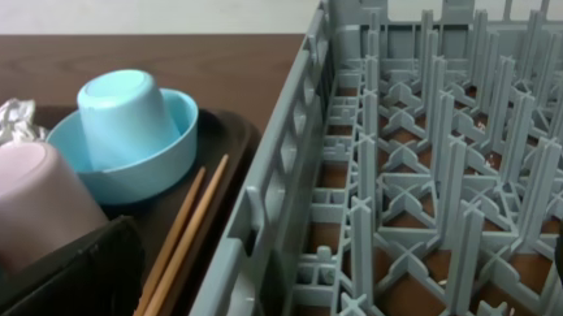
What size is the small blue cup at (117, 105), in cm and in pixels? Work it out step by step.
Actual size ≈ 7.1 cm
Endpoints: (106, 75), (139, 159)
Apparent size = √((139 − 106)² + (159 − 75)²) = 90 px
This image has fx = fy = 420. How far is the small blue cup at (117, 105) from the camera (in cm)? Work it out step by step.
Depth = focal length × actual size / apparent size = 420 × 7.1 / 90 = 33.1 cm
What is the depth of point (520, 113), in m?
0.304
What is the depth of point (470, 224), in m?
0.202
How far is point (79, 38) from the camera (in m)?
0.633
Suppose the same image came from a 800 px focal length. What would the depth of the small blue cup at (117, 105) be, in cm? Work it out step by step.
Depth = focal length × actual size / apparent size = 800 × 7.1 / 90 = 63.1 cm
